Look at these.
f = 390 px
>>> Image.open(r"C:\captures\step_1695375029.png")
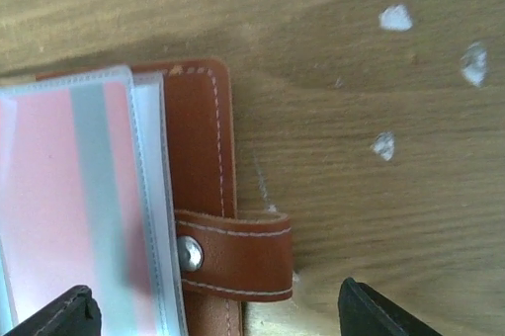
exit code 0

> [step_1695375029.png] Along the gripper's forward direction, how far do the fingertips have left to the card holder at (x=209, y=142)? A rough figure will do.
1 inch.
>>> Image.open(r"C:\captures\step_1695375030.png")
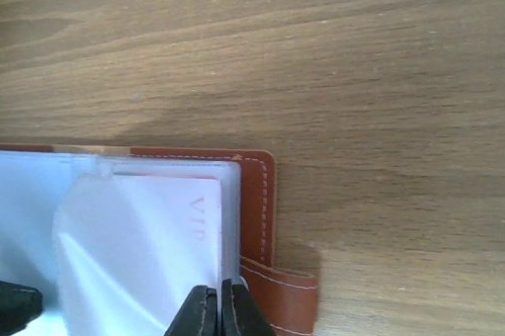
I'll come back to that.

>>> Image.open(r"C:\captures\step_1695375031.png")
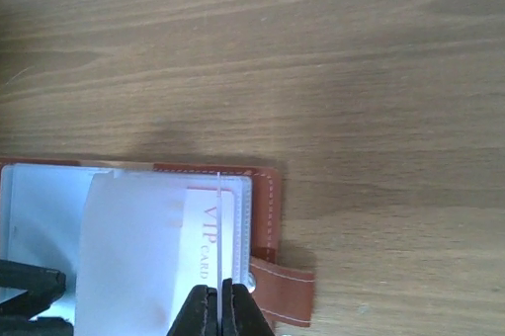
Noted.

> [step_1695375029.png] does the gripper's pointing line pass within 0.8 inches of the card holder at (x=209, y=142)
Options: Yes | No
No
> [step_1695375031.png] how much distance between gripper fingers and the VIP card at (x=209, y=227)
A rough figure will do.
2 inches.
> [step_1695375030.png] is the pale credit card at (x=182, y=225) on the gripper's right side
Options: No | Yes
No
